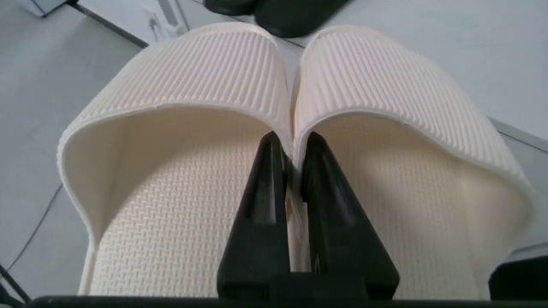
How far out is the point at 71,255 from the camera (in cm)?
115.8

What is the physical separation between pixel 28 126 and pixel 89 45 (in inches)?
22.37

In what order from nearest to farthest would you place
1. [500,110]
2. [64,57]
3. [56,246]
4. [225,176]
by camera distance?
[225,176], [500,110], [56,246], [64,57]

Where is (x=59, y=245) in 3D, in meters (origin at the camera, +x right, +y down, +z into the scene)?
(-0.907, 0.404, 1.185)

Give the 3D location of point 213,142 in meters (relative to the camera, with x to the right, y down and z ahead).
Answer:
(-0.034, -0.006, 0.169)

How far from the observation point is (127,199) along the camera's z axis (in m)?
0.153

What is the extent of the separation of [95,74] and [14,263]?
982mm

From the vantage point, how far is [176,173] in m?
0.161

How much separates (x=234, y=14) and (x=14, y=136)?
172.9cm

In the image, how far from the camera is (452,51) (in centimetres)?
27.4

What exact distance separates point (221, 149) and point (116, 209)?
6.6 cm

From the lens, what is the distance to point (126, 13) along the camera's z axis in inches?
54.42

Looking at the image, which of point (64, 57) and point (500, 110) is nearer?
point (500, 110)

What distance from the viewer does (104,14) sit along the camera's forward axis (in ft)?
5.211

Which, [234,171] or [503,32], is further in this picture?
[503,32]

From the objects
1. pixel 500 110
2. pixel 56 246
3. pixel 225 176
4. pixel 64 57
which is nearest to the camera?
pixel 225 176

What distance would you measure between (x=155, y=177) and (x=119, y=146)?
0.092 ft

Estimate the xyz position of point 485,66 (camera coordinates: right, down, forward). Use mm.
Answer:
(206, -81, 261)

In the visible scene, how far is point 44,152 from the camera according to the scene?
1.389 m

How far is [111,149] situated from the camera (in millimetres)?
156

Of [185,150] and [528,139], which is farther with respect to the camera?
[528,139]

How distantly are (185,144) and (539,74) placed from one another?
1.045 ft

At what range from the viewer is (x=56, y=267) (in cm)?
114.6
